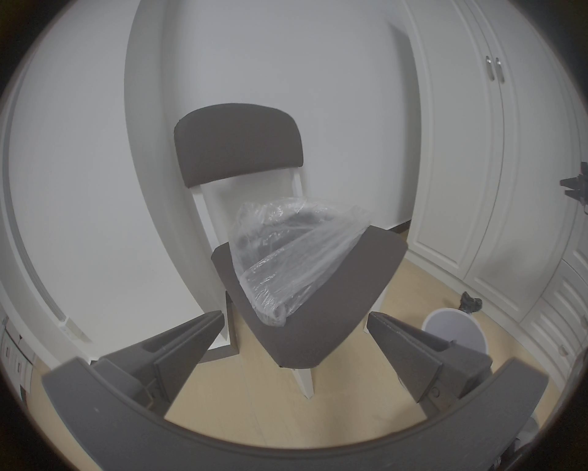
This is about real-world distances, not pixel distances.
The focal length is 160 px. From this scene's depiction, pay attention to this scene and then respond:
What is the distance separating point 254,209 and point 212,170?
5.77 inches

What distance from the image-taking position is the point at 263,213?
0.436m

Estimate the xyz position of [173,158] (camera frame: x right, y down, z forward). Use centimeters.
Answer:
(-41.1, -26.6, 43.1)

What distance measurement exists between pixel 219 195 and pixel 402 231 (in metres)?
1.344

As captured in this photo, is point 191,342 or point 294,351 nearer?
point 191,342

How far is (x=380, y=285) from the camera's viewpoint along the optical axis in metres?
0.241

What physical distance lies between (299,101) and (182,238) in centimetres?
64.7

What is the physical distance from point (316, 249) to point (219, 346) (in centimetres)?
52.1

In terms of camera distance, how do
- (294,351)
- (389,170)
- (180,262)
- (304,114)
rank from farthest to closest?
(389,170)
(304,114)
(180,262)
(294,351)

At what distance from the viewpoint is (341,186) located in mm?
750

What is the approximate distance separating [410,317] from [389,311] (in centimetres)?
10.2

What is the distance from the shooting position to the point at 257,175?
1.900 ft

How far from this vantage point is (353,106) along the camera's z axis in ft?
1.947

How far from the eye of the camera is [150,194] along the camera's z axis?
0.862 ft

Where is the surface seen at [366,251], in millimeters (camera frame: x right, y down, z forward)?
(154, 32, 313)

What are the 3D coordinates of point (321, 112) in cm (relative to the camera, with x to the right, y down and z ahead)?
(12.0, -51.9, 56.0)

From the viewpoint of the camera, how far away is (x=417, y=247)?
78.3 cm

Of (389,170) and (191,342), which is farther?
(389,170)

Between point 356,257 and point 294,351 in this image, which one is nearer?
point 294,351

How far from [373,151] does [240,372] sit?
3.862 feet

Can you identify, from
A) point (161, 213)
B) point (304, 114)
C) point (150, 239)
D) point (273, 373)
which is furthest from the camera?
point (304, 114)

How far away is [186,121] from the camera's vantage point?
0.276 metres

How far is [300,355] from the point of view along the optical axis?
157 millimetres
